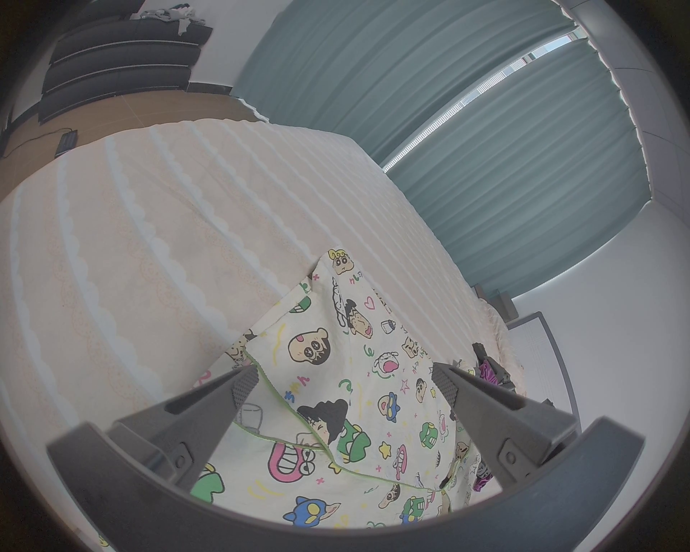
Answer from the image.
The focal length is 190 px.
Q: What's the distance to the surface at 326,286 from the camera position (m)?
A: 0.240
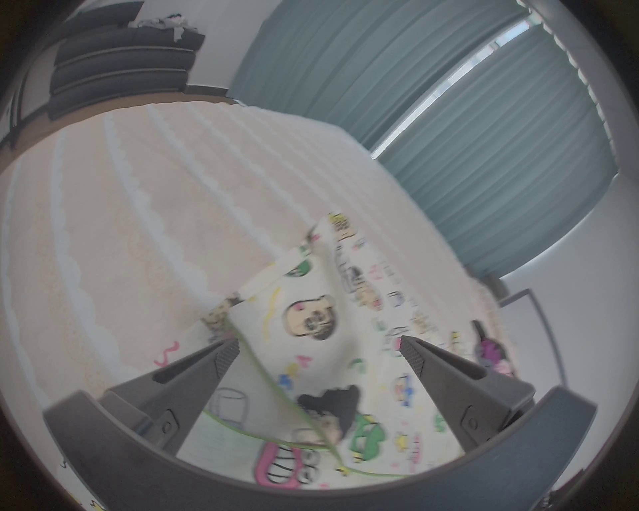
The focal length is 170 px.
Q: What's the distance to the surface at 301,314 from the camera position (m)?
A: 0.134
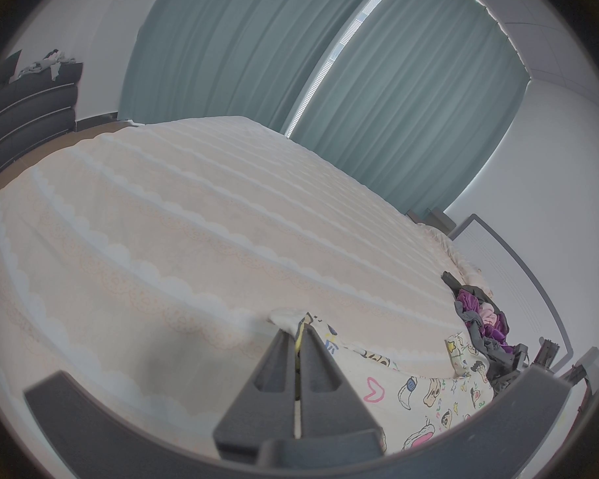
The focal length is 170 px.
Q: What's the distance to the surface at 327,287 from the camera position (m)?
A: 0.189
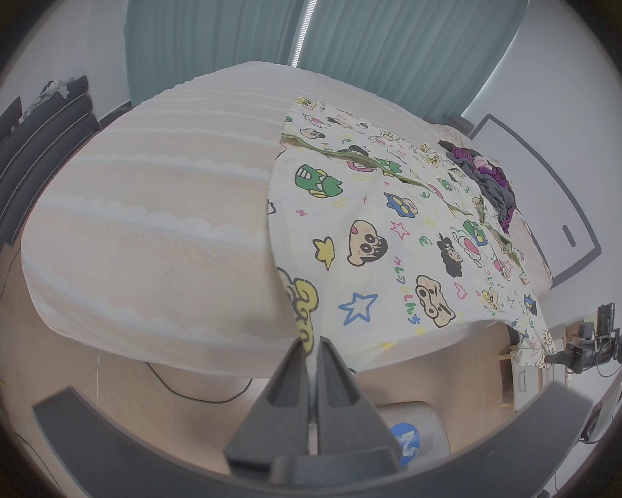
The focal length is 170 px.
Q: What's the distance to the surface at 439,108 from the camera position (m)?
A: 1.194
